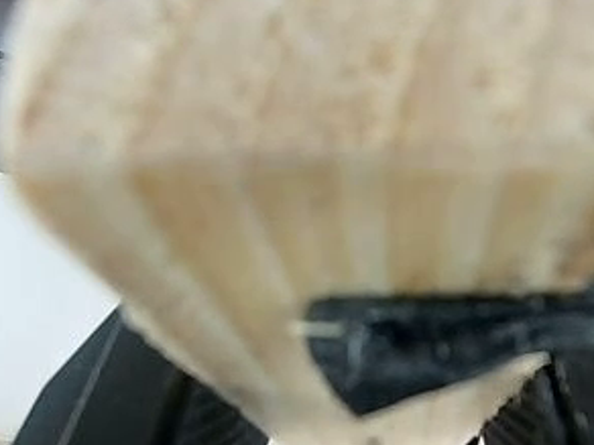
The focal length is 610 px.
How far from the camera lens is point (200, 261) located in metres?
0.045

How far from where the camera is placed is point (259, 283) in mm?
47

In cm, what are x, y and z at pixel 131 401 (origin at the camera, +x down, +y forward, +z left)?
(1.7, 6.4, 1.6)

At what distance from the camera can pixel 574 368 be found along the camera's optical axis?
63mm

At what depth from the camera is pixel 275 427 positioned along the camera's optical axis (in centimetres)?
7.4

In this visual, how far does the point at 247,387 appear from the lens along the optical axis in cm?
6.3

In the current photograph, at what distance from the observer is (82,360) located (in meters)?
0.069

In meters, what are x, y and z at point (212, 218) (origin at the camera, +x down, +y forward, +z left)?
(0.000, 0.041, 0.005)

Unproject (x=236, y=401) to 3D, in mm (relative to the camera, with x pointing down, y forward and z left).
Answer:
(18, 67, 6)

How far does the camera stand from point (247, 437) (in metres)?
0.080

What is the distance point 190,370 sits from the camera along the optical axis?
0.063 m

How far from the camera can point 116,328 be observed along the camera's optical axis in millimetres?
72
